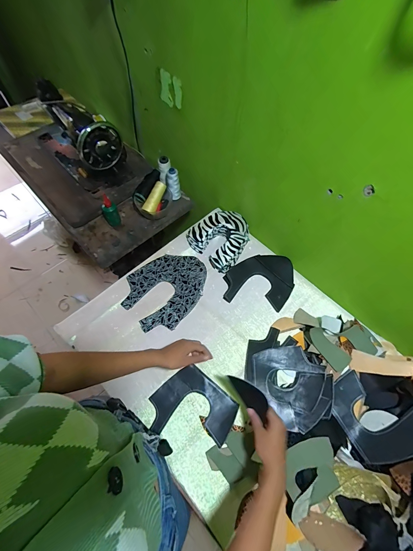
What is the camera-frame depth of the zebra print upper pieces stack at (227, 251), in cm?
79.6
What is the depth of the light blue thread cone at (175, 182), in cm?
85.6
